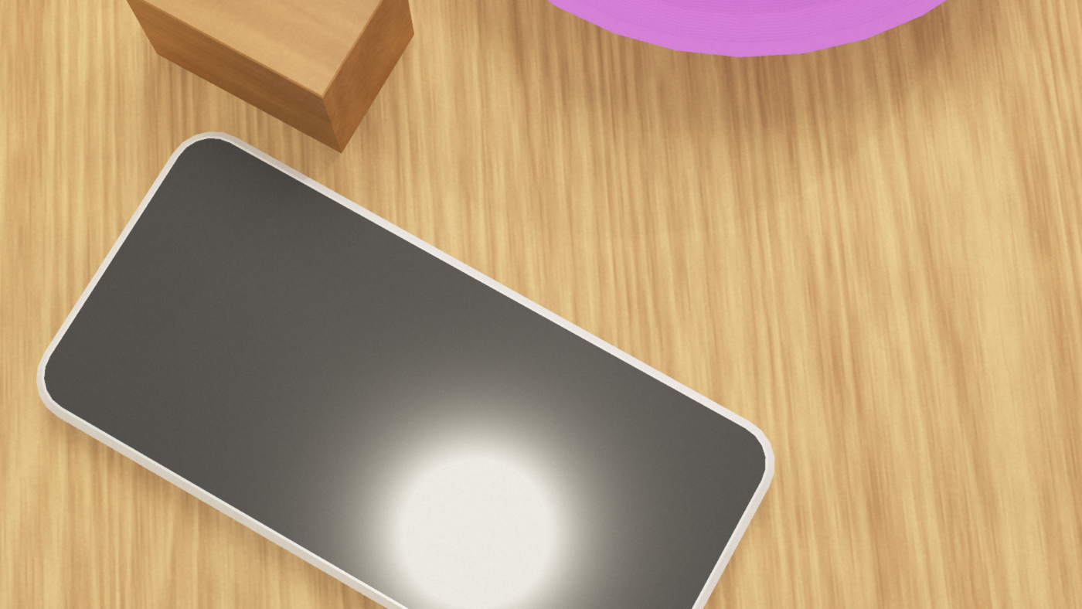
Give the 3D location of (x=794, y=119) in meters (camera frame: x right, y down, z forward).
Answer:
(0.055, -0.040, 0.394)

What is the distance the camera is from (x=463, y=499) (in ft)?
1.203

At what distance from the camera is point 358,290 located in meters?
0.377

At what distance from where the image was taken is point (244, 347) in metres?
0.374

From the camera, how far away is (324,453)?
1.210 feet

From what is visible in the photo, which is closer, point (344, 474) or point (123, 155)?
point (344, 474)

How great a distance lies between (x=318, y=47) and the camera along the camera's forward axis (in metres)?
0.360

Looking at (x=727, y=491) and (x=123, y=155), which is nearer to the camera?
(x=727, y=491)

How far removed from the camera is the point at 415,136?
1.290 ft

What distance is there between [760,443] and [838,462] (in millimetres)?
19

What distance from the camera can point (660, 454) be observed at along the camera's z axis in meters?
0.369

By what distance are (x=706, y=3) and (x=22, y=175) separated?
152mm

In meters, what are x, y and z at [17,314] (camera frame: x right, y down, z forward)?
(-0.111, 0.002, 0.384)

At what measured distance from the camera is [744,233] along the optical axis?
0.388 meters

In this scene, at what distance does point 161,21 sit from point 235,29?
0.018 m

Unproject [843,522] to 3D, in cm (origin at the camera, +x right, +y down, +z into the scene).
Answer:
(6.3, 4.5, 37.4)

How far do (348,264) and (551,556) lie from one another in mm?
74

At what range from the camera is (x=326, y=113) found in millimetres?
367

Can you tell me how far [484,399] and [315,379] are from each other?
35 millimetres
